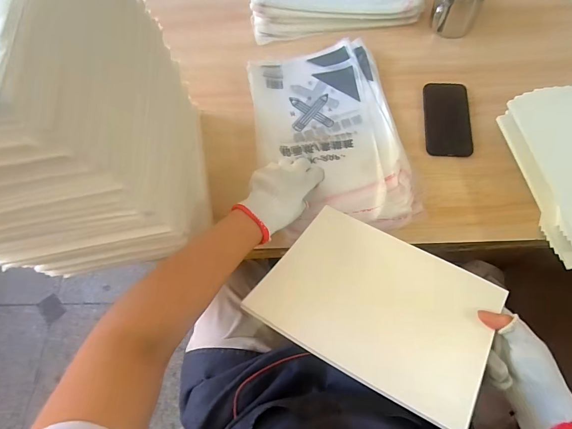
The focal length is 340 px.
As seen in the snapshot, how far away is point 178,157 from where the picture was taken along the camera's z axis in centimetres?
43.8

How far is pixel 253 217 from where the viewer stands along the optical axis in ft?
1.431

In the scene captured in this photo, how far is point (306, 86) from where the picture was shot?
2.035ft

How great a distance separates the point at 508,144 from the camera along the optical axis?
0.512 metres

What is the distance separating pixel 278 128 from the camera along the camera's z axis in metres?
0.587

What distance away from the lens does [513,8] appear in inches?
27.20

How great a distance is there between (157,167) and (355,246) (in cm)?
25.5

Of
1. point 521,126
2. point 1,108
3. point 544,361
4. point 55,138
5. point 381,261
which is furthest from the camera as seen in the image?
point 521,126

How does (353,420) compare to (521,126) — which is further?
(521,126)

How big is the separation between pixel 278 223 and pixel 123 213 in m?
0.195

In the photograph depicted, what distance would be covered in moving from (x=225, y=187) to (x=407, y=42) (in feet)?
1.535

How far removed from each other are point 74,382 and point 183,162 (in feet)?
0.880

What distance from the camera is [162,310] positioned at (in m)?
0.341

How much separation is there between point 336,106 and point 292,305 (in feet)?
1.177

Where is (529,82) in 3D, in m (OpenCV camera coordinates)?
(0.423, -0.229, 0.556)

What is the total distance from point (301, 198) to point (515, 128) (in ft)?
1.145

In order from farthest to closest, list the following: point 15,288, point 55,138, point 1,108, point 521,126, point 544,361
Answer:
point 15,288 → point 521,126 → point 544,361 → point 55,138 → point 1,108

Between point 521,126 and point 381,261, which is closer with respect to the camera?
point 381,261

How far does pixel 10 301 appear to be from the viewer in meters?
1.353

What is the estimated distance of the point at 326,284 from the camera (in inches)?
17.15

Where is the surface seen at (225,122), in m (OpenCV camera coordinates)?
(-0.107, -0.168, 0.630)

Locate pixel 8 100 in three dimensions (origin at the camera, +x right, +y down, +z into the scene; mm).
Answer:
(-145, -60, 193)
